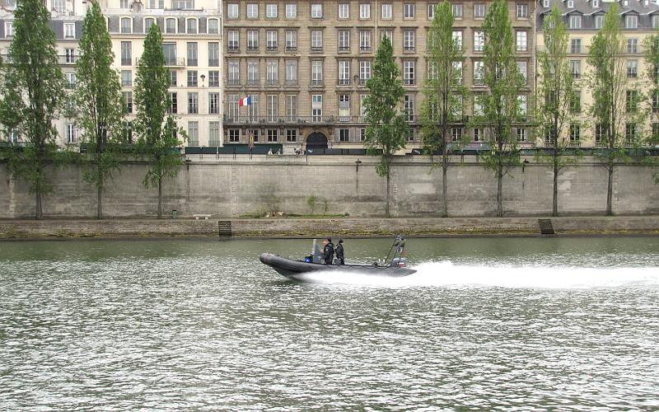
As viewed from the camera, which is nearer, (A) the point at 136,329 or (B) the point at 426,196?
(A) the point at 136,329

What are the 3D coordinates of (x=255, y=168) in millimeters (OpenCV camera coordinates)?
(-6939, -3527, 76125)

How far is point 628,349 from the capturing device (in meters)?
27.7

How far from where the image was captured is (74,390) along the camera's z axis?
23391mm

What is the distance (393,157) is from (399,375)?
52.5m

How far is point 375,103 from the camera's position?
74250mm

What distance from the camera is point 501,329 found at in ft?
102

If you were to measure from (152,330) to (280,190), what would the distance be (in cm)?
4529

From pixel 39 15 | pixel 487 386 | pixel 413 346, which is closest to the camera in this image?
pixel 487 386

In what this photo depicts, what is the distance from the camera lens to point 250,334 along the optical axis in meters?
30.4

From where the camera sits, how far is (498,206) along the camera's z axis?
75500 millimetres

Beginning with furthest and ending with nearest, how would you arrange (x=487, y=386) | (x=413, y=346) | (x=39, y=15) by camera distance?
(x=39, y=15) > (x=413, y=346) > (x=487, y=386)

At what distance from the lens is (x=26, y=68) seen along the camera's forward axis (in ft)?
226

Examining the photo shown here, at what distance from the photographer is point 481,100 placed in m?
75.3

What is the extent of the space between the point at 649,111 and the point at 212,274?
48913mm

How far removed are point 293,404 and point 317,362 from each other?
14.4 feet

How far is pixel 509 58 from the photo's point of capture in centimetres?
7538

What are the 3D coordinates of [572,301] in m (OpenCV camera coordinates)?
(11.11, 4.36, 37.03)

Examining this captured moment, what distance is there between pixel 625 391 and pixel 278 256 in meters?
22.9

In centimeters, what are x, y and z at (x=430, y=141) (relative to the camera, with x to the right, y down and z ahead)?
(931, -597, 7462)

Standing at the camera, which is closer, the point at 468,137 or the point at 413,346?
the point at 413,346

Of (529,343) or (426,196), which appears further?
(426,196)

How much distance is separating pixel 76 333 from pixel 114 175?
4543 centimetres
